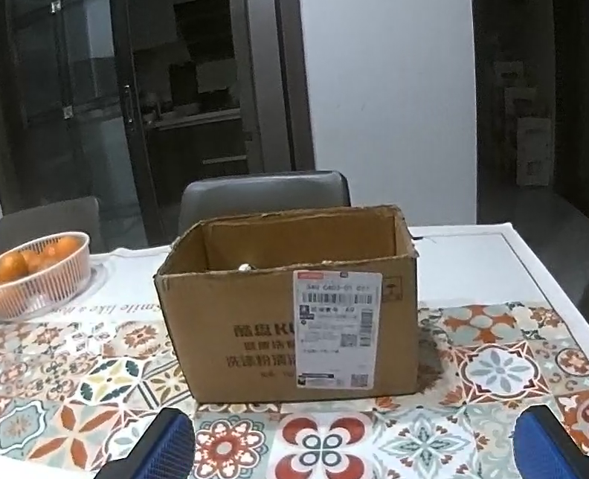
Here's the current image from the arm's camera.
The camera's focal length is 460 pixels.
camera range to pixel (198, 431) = 413 millimeters
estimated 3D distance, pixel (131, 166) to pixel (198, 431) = 1663 millimeters
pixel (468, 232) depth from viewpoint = 793 millimeters
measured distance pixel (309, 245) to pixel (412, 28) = 1211 millimeters
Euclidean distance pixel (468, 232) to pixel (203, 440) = 599 millimeters
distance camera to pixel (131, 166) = 1877 millimeters
